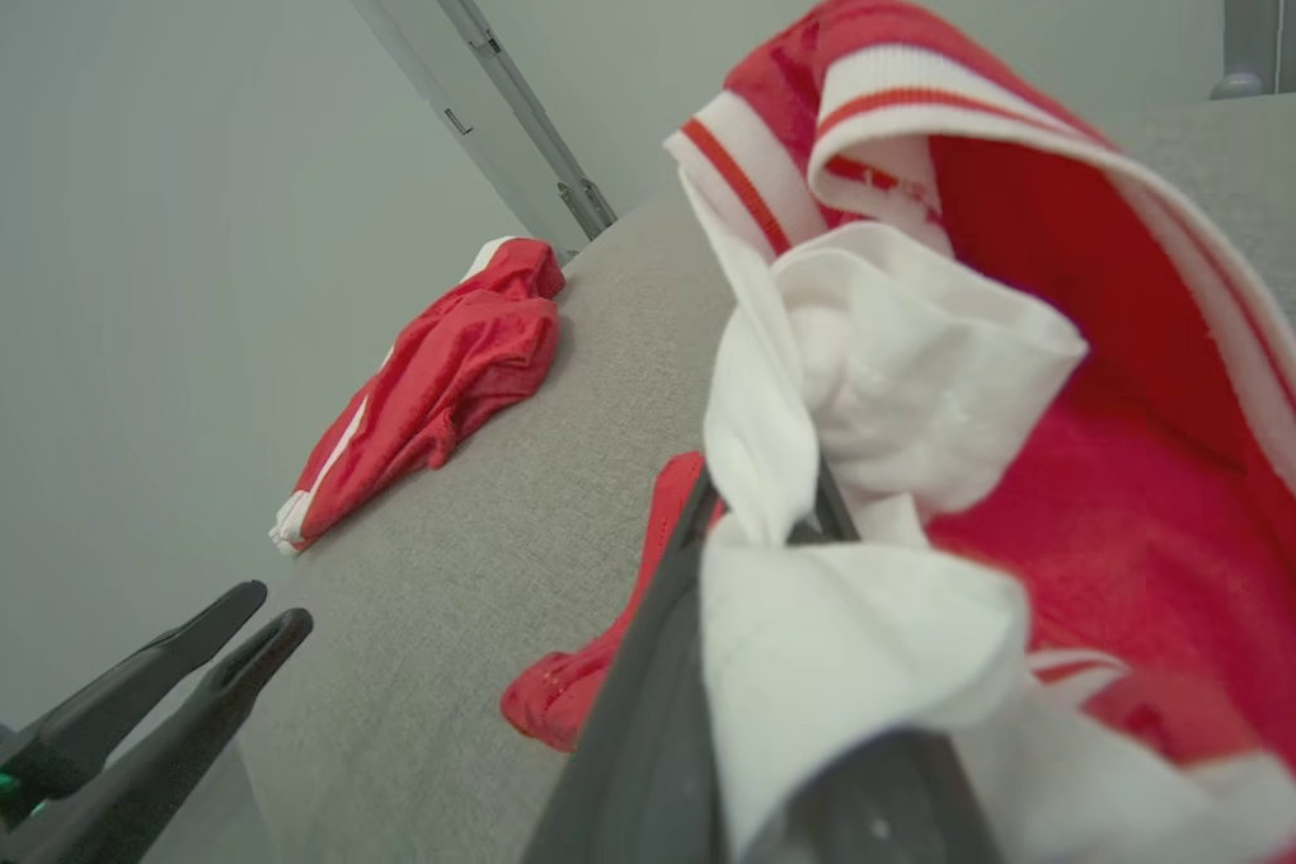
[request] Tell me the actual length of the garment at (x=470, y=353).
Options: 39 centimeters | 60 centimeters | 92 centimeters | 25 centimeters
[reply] 25 centimeters
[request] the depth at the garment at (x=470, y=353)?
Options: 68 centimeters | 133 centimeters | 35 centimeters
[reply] 35 centimeters
